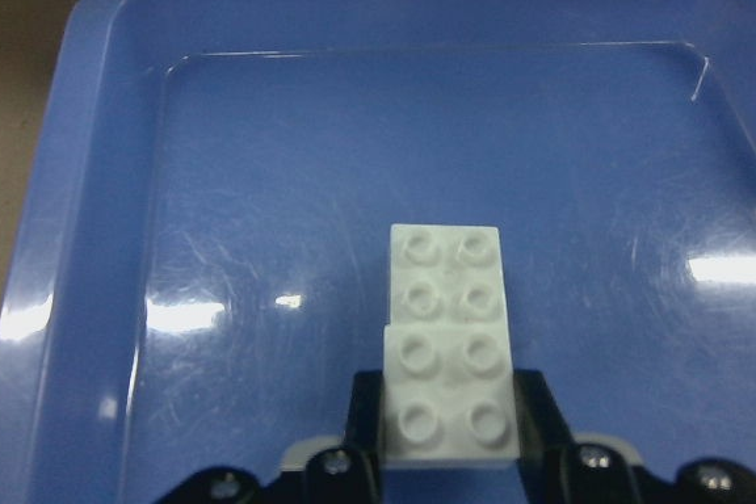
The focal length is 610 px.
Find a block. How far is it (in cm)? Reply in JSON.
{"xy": [445, 336], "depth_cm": 15.5}
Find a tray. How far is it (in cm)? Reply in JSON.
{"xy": [259, 109], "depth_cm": 22.3}
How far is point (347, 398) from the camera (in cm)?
17.1
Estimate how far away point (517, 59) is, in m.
0.246
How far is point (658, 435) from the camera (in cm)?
17.2
